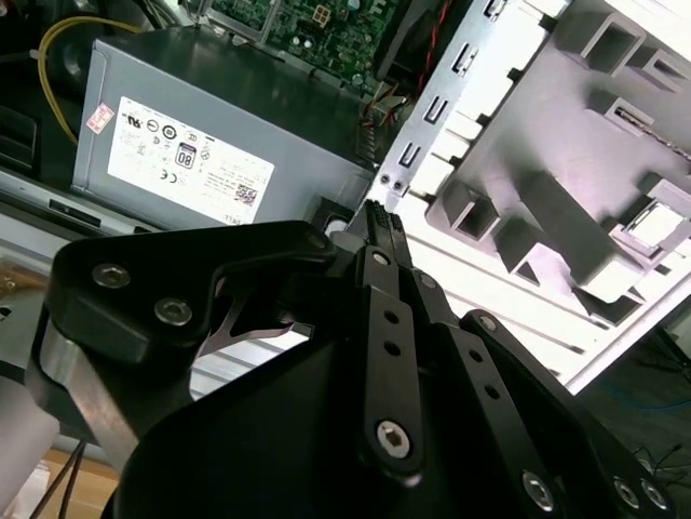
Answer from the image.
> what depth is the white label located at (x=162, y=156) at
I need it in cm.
21.3cm
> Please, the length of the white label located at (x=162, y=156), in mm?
77mm
